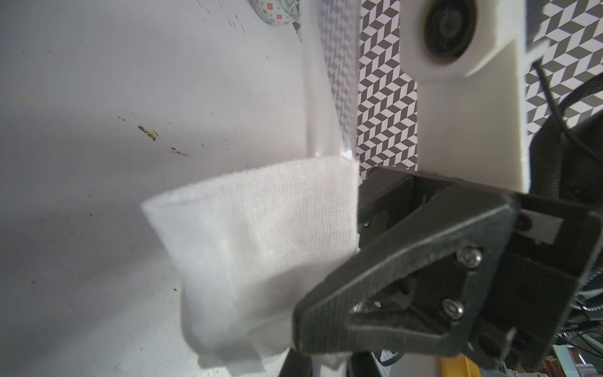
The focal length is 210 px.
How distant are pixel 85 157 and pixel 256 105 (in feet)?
0.75

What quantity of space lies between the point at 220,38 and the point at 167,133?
0.20 m

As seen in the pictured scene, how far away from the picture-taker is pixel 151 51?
22.0 centimetres

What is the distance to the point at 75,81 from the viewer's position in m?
0.16

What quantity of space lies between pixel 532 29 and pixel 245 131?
0.28m

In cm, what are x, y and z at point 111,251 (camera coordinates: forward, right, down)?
(14.7, -14.3, 3.4)

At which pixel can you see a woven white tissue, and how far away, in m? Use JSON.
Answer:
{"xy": [254, 234], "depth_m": 0.059}

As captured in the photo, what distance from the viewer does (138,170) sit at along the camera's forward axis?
17.6cm

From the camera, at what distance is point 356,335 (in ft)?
0.23

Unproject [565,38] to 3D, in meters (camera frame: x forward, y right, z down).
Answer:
(0.433, 0.515, -0.313)

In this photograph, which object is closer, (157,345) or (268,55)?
(157,345)

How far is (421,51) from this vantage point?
0.273ft

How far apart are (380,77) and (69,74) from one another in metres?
0.61

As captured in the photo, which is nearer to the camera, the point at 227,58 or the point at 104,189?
the point at 104,189

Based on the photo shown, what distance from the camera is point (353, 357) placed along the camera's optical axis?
0.07 metres

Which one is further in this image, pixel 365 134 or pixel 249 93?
pixel 365 134

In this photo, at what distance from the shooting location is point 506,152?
89 millimetres

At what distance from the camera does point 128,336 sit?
14.0 centimetres
